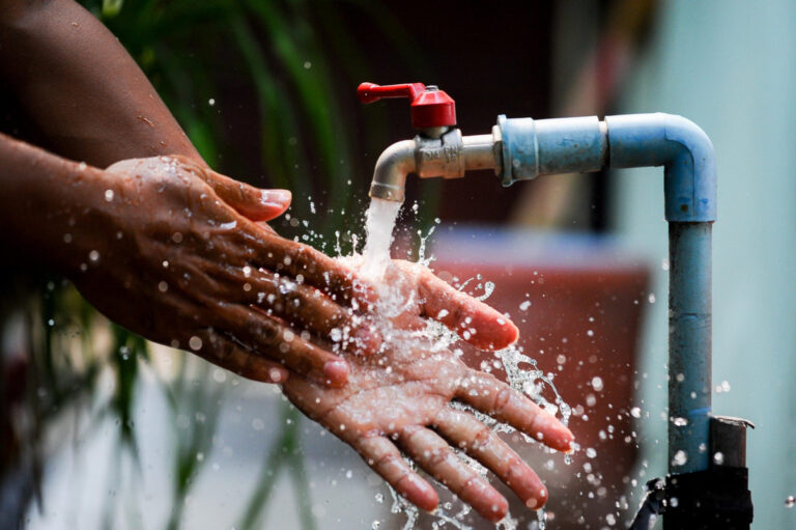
**how long is the pipe elbow joint at (673, 157)**
7.6 cm

**How far from the outdoor faucet at (428, 141) is the pipe elbow joint at (673, 157)?**
13.3 cm

**If I'm looking through this camera, how far away is the outdoor faucet at (428, 141)?**
65.9 cm

**Quick one: depth of the blue painted pipe at (684, 234)?**
65.2 cm

**10 cm of clearance, enough for the outdoor faucet at (428, 141)? True or false?**
true

